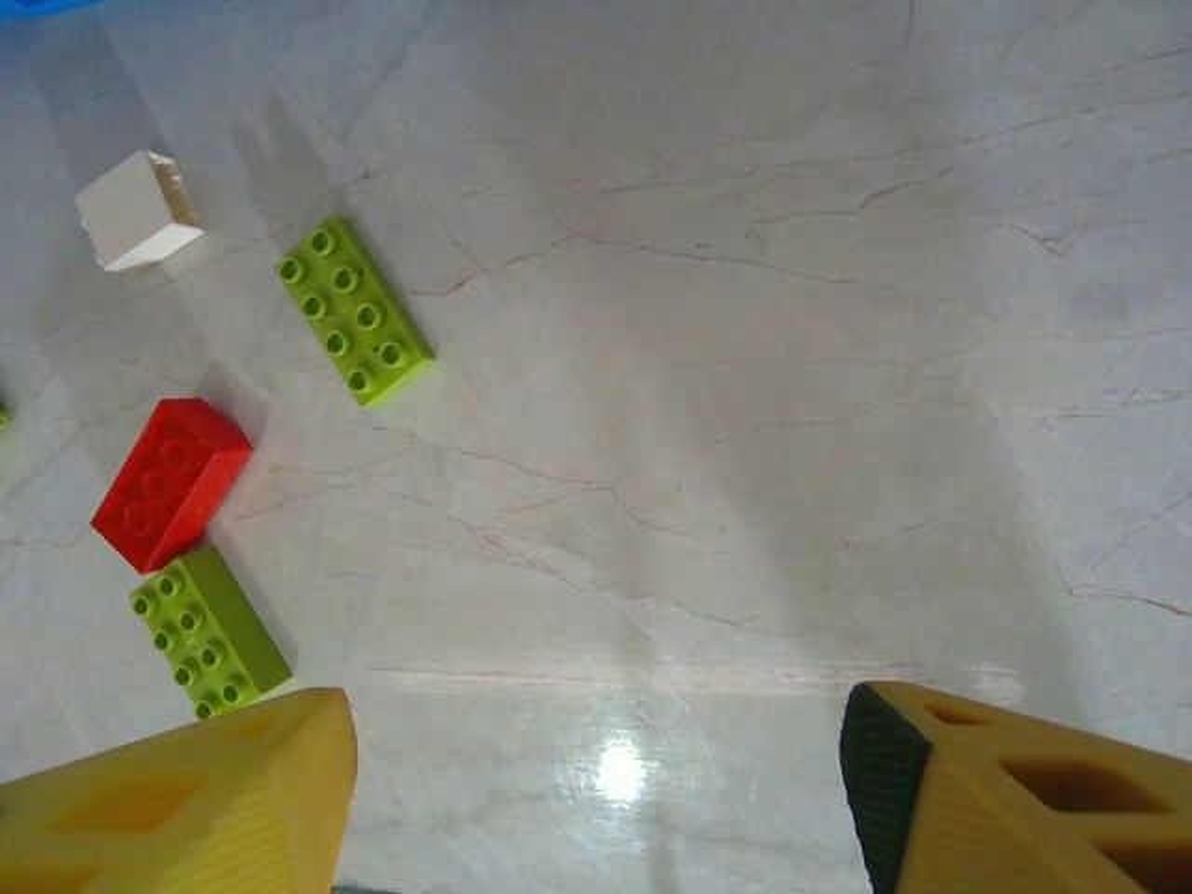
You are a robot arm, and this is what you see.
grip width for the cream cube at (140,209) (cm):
4
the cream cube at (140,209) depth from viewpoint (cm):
27
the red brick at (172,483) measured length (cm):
7
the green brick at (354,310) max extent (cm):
6
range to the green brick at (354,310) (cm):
26
